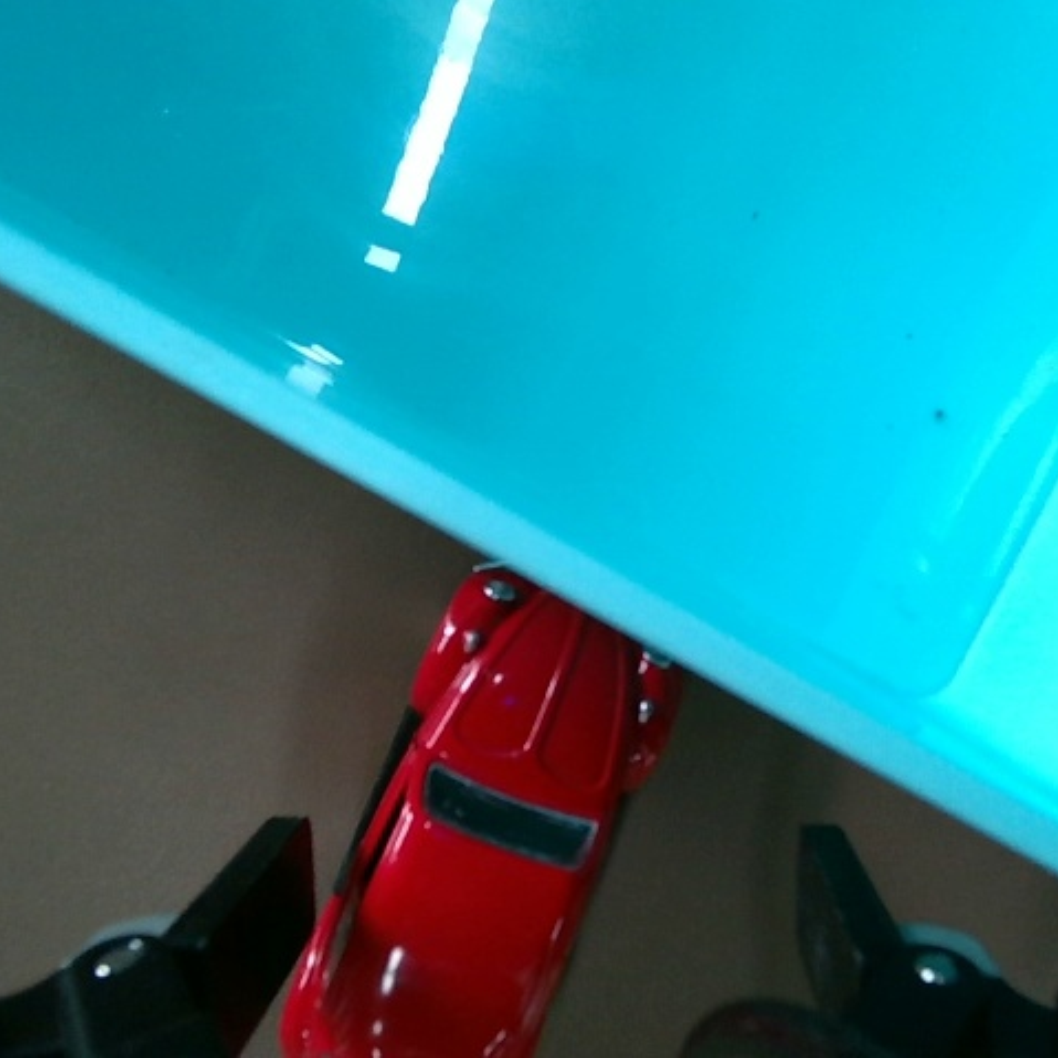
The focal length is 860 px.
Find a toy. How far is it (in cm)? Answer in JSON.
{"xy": [438, 953], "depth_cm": 13.1}
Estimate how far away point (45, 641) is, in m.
0.147
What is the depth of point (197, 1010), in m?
0.098
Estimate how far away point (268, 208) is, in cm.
15.3
